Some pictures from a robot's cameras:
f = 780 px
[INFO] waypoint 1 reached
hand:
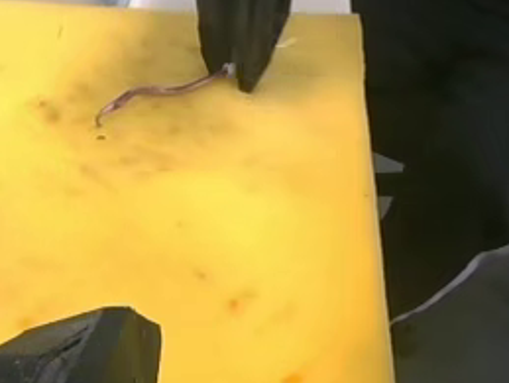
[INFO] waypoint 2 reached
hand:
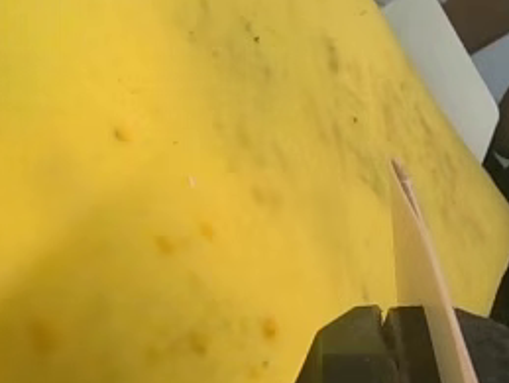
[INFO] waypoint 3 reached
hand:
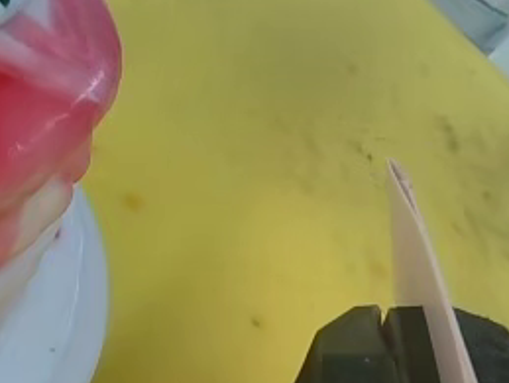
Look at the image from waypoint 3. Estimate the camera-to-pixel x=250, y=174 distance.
20 centimeters
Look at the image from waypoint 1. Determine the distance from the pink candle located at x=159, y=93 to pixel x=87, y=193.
7 centimeters
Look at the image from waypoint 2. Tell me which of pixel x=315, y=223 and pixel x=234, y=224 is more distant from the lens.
pixel x=315, y=223
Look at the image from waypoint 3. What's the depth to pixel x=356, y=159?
24 centimeters
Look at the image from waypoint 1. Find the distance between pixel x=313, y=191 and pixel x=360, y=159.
3 centimeters
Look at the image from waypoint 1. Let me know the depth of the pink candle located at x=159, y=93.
36 centimeters
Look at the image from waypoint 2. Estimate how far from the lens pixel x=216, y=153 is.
20 centimeters
